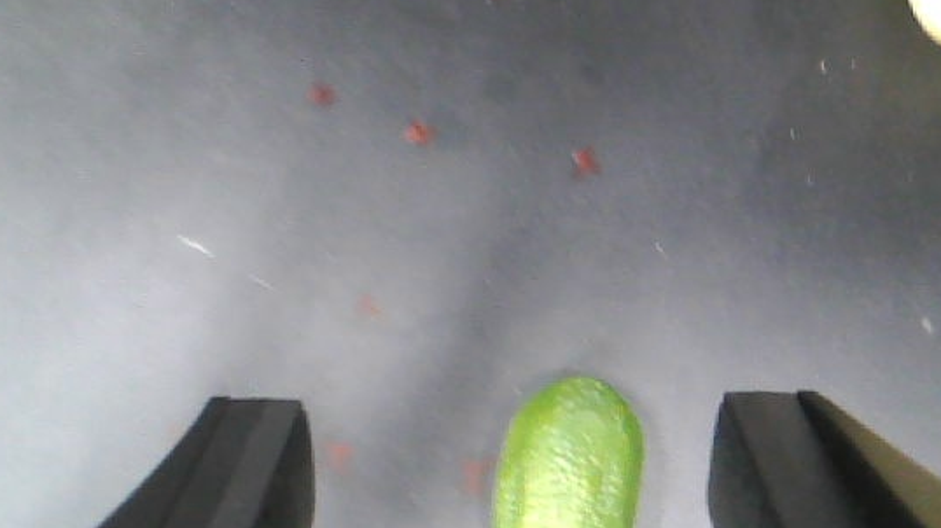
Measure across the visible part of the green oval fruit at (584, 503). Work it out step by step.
True span ≈ 4.8 cm
Edge pixels: (495, 493), (636, 510)
Span in pixels = √((636 - 495)² + (510 - 493)²) = 142 px
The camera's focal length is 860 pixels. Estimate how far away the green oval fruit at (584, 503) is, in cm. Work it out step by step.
Distance = focal length · true span / span in pixels = 860 · 4.8 / 142 = 29.1 cm
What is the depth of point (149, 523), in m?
0.093
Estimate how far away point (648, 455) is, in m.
0.333
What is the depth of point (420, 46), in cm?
38.6
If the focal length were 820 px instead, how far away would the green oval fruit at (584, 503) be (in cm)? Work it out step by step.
Distance = focal length · true span / span in pixels = 820 · 4.8 / 142 = 27.7 cm
